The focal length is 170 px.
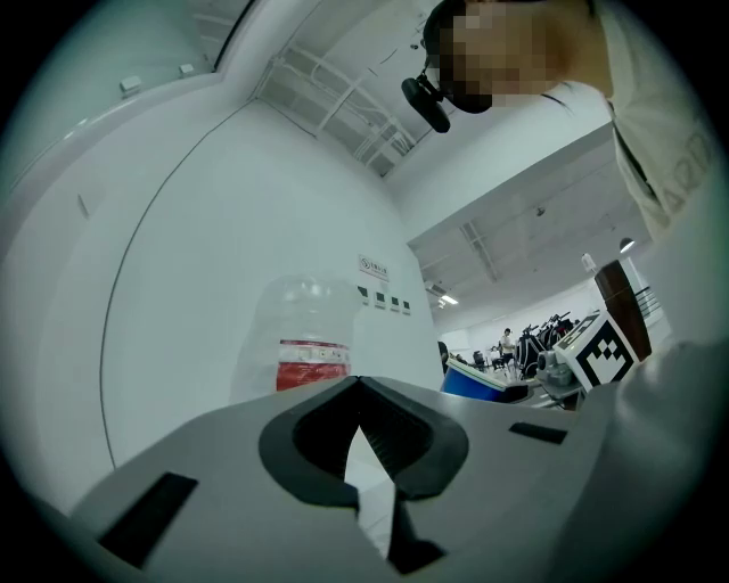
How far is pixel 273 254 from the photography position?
0.643m

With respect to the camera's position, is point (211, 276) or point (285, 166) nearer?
point (211, 276)

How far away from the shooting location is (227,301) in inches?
18.30

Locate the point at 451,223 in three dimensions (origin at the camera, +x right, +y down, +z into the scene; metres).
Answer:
(0.920, -0.697, 1.574)

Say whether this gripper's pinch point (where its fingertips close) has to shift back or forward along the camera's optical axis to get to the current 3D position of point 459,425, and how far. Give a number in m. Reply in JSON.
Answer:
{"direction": "back", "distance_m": 0.060}

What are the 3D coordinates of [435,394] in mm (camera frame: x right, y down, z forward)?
(36, 51, 73)

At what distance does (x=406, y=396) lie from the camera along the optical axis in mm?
74

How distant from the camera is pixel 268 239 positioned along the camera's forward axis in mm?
645

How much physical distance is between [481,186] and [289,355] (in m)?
1.923

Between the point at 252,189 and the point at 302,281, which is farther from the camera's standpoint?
the point at 252,189

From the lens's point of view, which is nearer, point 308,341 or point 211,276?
point 308,341

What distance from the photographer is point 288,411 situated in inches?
2.41

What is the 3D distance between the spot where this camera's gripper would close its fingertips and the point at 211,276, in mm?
610

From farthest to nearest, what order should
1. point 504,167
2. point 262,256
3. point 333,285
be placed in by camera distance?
point 504,167 > point 262,256 > point 333,285

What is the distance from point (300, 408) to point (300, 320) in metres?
0.310

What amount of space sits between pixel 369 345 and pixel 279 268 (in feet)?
1.796

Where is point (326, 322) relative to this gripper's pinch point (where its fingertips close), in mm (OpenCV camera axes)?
(-91, 20, 281)

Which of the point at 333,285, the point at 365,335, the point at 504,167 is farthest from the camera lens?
the point at 504,167

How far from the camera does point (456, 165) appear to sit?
147.9 centimetres

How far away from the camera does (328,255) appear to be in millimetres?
862

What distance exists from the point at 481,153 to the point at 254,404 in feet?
7.473

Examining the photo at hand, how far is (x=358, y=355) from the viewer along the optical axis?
0.752 m

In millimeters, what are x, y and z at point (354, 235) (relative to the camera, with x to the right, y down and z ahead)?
(-47, -377, 1109)

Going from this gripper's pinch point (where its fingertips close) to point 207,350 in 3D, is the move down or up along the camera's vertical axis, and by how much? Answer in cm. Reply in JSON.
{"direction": "down", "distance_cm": 11.5}

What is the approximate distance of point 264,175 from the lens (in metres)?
0.730

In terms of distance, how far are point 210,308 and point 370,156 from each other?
256.8 cm

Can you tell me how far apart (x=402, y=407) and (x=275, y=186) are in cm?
103.5
